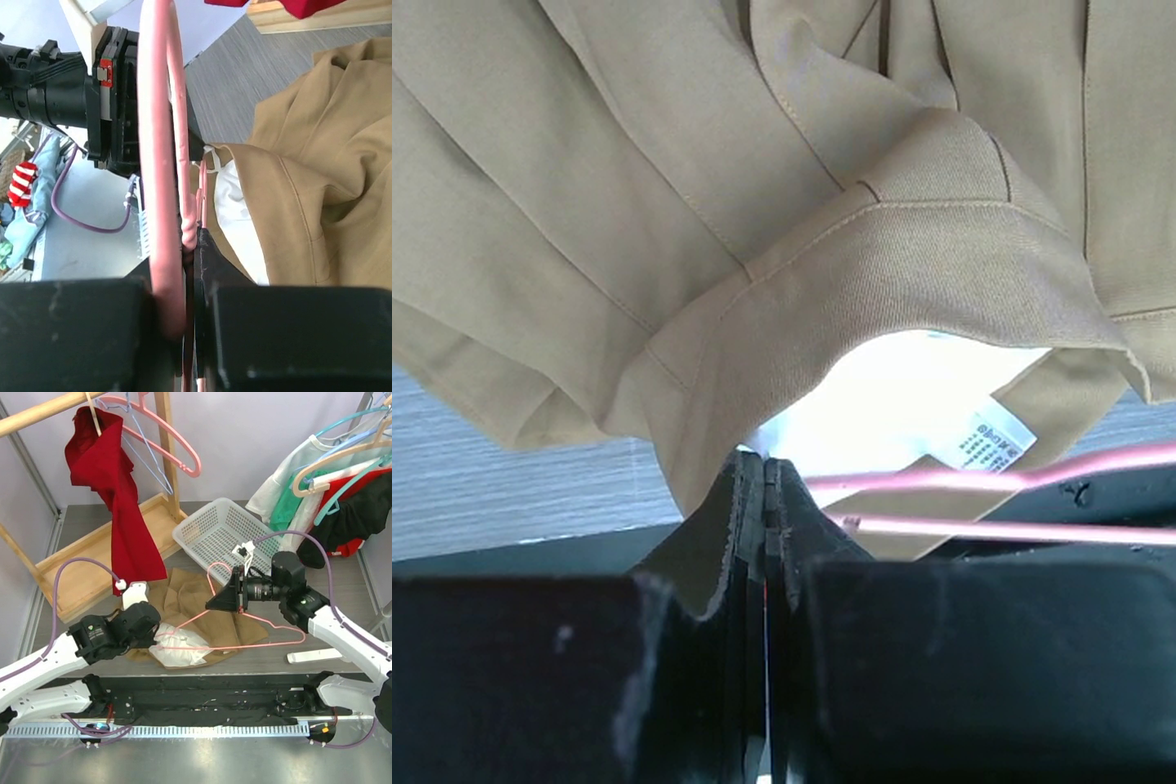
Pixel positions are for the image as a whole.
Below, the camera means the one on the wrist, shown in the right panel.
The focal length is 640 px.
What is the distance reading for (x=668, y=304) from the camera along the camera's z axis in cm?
22.6

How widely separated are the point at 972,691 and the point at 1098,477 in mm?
364

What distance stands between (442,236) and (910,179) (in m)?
0.151

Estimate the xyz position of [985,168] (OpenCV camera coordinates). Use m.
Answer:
(0.056, -0.062, 0.179)

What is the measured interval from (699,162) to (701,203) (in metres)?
0.014

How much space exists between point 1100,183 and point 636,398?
19.1 cm

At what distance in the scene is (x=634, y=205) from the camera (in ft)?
0.741

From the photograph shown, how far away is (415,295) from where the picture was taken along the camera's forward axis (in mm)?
211

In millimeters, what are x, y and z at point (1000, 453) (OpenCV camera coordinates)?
(97, 28, 289)

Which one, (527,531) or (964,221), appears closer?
(964,221)

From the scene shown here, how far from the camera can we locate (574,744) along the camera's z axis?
0.029 m

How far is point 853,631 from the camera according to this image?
3.3cm

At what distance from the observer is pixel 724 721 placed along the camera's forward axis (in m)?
0.062

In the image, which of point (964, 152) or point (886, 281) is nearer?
point (886, 281)

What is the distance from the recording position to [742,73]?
21.5 centimetres

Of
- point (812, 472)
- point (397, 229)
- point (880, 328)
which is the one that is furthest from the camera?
point (812, 472)

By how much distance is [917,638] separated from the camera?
1.29 inches
